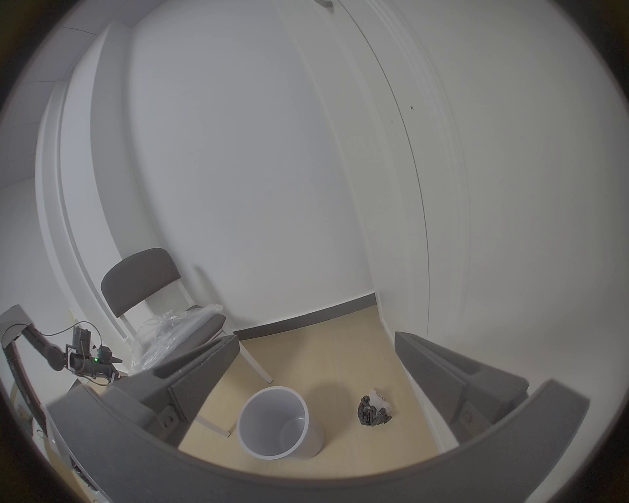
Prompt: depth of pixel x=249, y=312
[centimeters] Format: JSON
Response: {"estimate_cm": 95.7}

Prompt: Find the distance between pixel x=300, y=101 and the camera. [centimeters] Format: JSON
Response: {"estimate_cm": 59.2}

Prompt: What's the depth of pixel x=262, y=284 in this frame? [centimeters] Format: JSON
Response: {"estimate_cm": 89.3}

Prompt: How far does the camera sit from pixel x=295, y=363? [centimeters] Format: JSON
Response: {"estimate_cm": 76.6}

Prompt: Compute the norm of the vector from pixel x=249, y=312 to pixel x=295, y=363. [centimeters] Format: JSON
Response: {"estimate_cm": 40.4}

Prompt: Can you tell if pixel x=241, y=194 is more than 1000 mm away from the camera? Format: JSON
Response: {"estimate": false}

